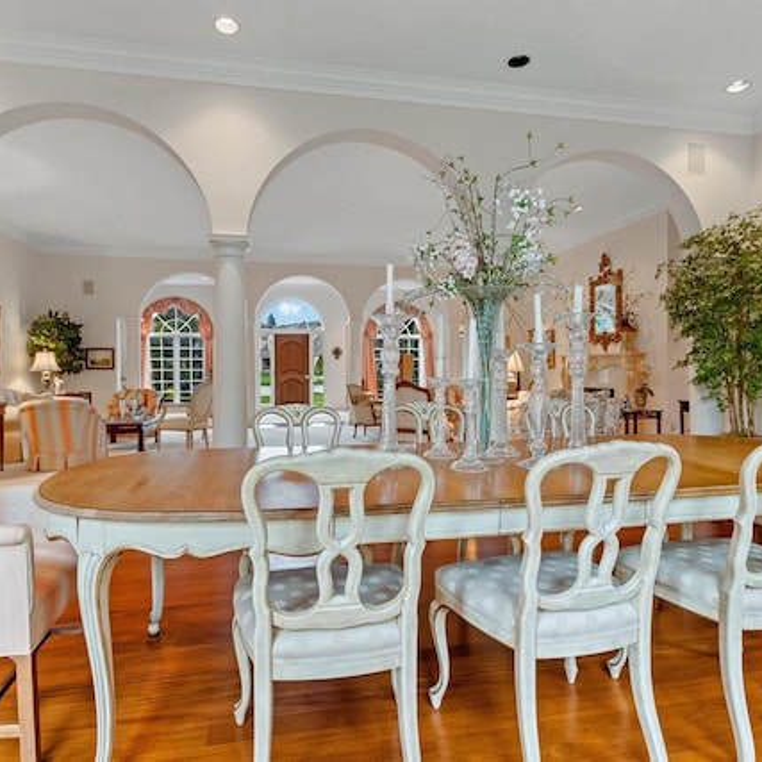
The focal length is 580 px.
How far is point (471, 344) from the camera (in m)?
2.116
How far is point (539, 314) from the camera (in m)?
2.046
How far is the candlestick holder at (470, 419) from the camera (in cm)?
204.5
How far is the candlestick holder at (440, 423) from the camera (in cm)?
235.4
